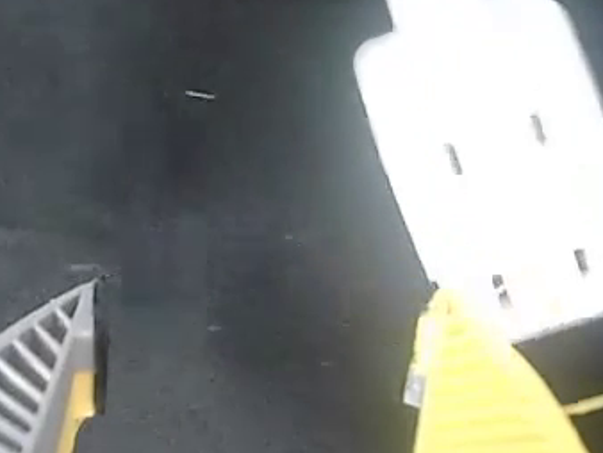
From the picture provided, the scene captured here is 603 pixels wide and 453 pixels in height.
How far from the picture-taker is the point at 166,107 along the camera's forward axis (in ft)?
0.456

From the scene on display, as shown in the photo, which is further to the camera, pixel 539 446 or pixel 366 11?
pixel 366 11

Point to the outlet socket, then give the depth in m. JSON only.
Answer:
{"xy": [502, 177], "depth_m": 0.130}

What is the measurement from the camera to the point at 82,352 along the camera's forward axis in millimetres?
110

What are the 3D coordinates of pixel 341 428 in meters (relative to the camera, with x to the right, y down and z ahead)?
(0.007, 0.037, 0.154)

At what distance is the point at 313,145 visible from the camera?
14.0 centimetres

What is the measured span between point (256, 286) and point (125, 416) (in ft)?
0.121

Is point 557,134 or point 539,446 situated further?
point 557,134

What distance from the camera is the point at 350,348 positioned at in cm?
15.0

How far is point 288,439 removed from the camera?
0.509 ft

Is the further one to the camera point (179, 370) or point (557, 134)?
point (179, 370)

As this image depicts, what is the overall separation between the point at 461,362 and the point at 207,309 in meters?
0.052

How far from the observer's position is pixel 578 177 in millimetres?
131

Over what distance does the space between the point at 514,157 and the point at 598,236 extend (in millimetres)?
18

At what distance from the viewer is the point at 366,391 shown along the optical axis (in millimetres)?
152

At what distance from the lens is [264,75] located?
0.137 m

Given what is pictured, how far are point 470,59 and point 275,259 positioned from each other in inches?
1.85

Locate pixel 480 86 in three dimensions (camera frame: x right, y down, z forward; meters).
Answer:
(0.027, -0.021, 0.128)
